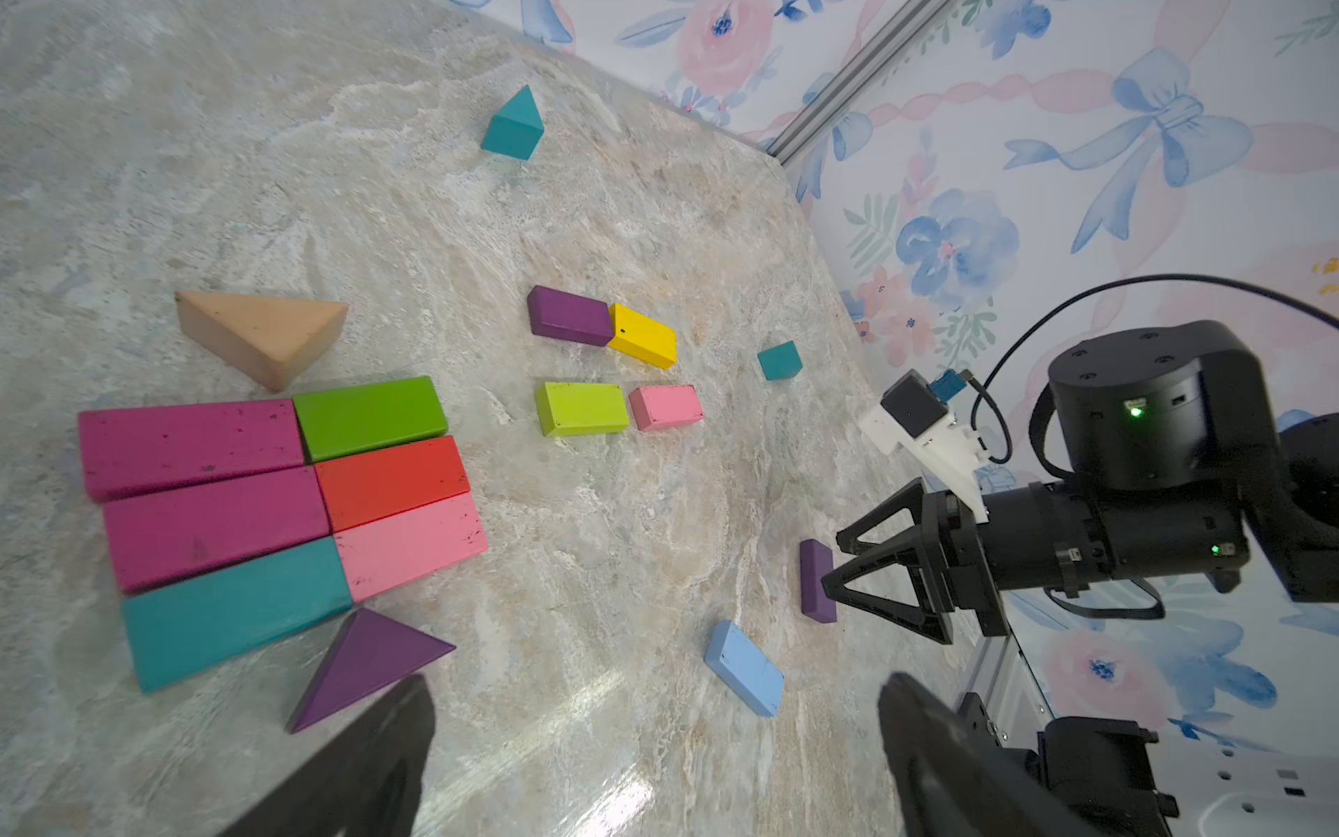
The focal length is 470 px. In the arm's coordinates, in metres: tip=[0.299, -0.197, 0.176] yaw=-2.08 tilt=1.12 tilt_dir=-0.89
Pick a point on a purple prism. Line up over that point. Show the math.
Purple prism: pixel (362, 667)
Going straight down, the gripper lands at: (434, 704)
Error right in the image ~ -0.037 m
Error up in the image ~ 0.010 m
Image right, in the arm's axes = (cos(yaw), sin(yaw)) = (cos(-2.08), sin(-2.08)) = (-0.487, -0.873)
Image up, in the arm's axes = (-sin(yaw), cos(yaw)) = (0.873, -0.487)
Move = error right * image right + error up * image up = -0.037 * (-0.487, -0.873) + 0.010 * (0.873, -0.487) = (0.027, 0.027) m
New position = tip + move = (0.299, -0.197) + (0.027, 0.027) = (0.326, -0.170) m
Distance to move = sqrt(0.027**2 + 0.027**2) = 0.038 m
Lined up already (within 0.02 m)? 0.038 >= 0.02, so no
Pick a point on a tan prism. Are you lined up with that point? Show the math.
Tan prism: pixel (263, 333)
Going straight down, the gripper lands at: (434, 704)
Error right in the image ~ -0.105 m
Error up in the image ~ 0.124 m
Image right, in the arm's axes = (cos(yaw), sin(yaw)) = (cos(-2.08), sin(-2.08)) = (-0.487, -0.873)
Image up, in the arm's axes = (-sin(yaw), cos(yaw)) = (0.873, -0.487)
Move = error right * image right + error up * image up = -0.105 * (-0.487, -0.873) + 0.124 * (0.873, -0.487) = (0.159, 0.031) m
New position = tip + move = (0.299, -0.197) + (0.159, 0.031) = (0.458, -0.166) m
Distance to move = sqrt(0.159**2 + 0.031**2) = 0.162 m
Lined up (within 0.02 m)? 0.162 >= 0.02, so no
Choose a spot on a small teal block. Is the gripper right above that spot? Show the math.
Small teal block: pixel (780, 362)
Going straight down, the gripper lands at: (434, 704)
Error right in the image ~ 0.274 m
Error up in the image ~ 0.294 m
Image right, in the arm's axes = (cos(yaw), sin(yaw)) = (cos(-2.08), sin(-2.08)) = (-0.487, -0.873)
Image up, in the arm's axes = (-sin(yaw), cos(yaw)) = (0.873, -0.487)
Move = error right * image right + error up * image up = 0.274 * (-0.487, -0.873) + 0.294 * (0.873, -0.487) = (0.123, -0.382) m
New position = tip + move = (0.299, -0.197) + (0.123, -0.382) = (0.422, -0.579) m
Distance to move = sqrt(0.123**2 + (-0.382)**2) = 0.401 m
Lined up (within 0.02 m)? 0.401 >= 0.02, so no
